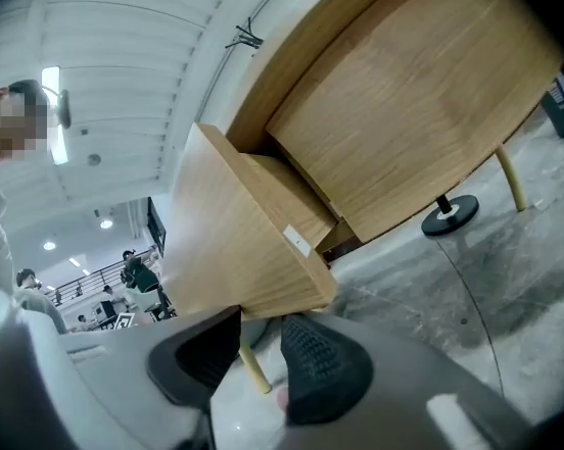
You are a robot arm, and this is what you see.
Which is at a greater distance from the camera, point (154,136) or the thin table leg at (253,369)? point (154,136)
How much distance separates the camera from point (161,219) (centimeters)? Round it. approximately 338cm
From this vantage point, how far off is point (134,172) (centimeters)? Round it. approximately 204cm
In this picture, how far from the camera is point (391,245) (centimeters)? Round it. approximately 70cm
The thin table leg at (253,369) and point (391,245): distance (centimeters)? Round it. approximately 78cm
